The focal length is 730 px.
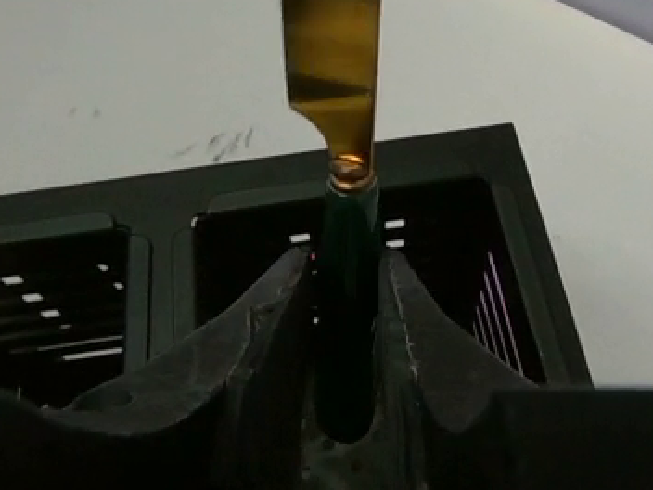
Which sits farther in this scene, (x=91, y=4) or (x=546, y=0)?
(x=91, y=4)

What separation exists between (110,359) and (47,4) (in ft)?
0.803

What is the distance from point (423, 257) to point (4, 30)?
0.305 m

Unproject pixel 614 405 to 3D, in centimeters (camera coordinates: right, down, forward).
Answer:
(1.3, 0.7, 3.4)

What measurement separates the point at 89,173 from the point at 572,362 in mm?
262

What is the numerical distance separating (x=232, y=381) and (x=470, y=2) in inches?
13.20

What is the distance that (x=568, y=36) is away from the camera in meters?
0.363

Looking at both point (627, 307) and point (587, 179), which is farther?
point (587, 179)

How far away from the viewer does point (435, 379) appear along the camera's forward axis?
0.084 meters

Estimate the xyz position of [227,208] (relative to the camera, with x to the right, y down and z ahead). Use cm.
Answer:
(-2.5, -0.9, 18.5)

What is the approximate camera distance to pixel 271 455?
119 mm

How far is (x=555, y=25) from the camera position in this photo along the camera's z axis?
0.367m

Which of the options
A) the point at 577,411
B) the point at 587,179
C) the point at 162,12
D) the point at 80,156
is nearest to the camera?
the point at 577,411

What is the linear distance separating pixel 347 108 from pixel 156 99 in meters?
0.284

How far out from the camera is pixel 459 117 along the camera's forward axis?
346 millimetres

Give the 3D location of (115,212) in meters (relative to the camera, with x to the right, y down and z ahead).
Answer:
(-0.053, -0.008, 0.187)

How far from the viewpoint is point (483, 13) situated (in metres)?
0.374

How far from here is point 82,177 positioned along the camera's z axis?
351 mm

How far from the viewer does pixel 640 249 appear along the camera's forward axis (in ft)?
1.010

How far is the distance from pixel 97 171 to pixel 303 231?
0.192 metres

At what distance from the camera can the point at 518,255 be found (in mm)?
172

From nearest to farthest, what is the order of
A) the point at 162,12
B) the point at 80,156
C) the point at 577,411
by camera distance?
the point at 577,411 < the point at 80,156 < the point at 162,12

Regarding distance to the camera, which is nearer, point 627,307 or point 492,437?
point 492,437
